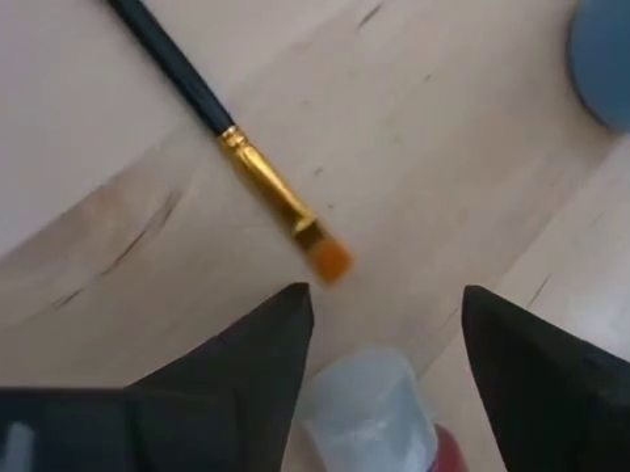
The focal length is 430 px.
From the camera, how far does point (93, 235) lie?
89mm

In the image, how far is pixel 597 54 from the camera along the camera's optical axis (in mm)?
118

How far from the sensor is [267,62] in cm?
9.9

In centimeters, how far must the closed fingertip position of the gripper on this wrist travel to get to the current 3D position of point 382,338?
0.8

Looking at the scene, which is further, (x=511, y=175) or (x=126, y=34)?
(x=511, y=175)

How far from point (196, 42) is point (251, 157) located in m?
0.027

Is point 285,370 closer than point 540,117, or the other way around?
point 285,370

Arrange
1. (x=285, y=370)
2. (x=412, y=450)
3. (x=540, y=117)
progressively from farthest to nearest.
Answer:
(x=540, y=117) → (x=412, y=450) → (x=285, y=370)

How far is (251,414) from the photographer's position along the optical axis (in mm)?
62

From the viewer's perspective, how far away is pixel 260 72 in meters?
0.099

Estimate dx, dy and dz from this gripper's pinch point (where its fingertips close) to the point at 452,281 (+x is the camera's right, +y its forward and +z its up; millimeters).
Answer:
(18, 7, 7)

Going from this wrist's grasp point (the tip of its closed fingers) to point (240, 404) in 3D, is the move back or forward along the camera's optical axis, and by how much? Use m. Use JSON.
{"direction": "back", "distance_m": 0.050}

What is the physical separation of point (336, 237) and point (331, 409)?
41 mm

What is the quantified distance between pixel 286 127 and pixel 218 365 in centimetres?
5.8

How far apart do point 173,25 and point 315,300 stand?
68 millimetres

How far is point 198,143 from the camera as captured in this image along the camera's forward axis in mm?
94

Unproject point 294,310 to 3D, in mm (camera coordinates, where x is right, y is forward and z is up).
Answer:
(-4, 88, -15)

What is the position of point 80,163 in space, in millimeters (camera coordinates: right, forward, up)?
(-46, 88, 14)

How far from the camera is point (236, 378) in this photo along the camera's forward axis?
0.062 m

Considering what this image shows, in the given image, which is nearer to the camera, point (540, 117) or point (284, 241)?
point (284, 241)

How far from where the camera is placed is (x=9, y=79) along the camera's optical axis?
0.085 meters

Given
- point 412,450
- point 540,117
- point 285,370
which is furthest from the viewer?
point 540,117

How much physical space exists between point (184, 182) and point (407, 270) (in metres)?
0.059

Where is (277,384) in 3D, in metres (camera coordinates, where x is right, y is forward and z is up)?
(-0.006, 0.077, -0.027)

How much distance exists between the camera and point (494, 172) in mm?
119

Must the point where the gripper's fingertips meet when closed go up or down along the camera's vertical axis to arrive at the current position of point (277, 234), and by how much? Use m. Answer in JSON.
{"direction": "up", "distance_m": 0.020}
